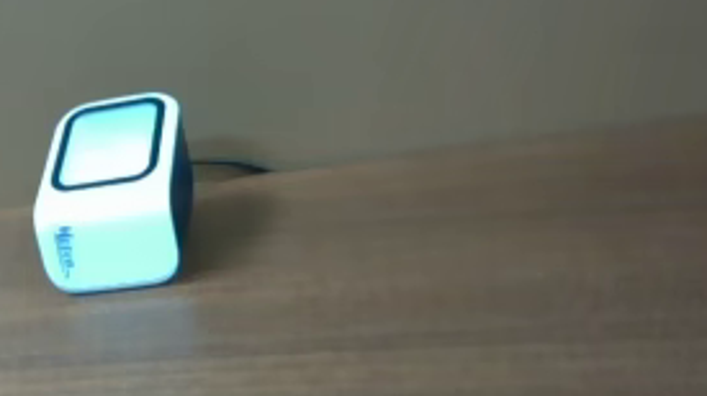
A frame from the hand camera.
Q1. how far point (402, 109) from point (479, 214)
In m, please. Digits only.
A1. 0.120

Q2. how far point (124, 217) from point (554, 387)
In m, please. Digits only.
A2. 0.255

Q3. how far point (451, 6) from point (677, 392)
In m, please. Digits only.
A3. 0.306

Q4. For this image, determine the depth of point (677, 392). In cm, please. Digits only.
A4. 37.3

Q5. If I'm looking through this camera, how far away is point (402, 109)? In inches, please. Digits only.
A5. 24.3

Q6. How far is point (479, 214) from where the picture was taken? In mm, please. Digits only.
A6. 533

